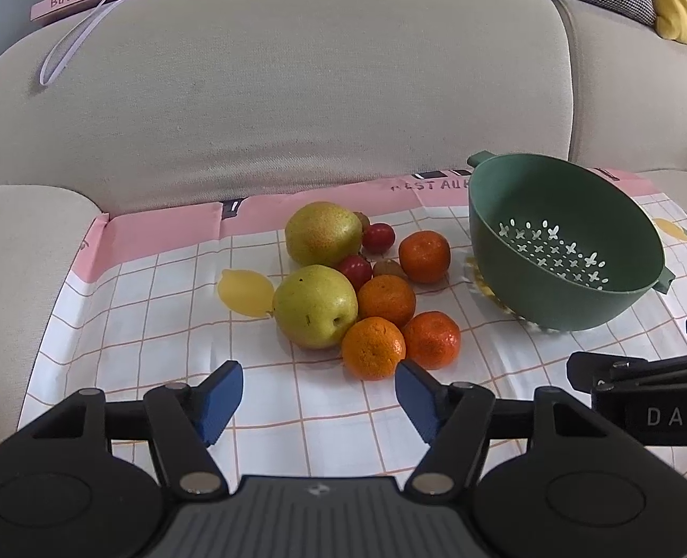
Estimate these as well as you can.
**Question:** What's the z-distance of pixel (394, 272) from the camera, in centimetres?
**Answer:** 33.4 cm

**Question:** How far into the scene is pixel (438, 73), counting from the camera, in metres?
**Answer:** 0.463 m

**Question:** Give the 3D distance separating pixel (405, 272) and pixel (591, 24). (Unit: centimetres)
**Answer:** 57.7 cm

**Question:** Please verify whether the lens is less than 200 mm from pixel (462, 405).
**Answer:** Yes

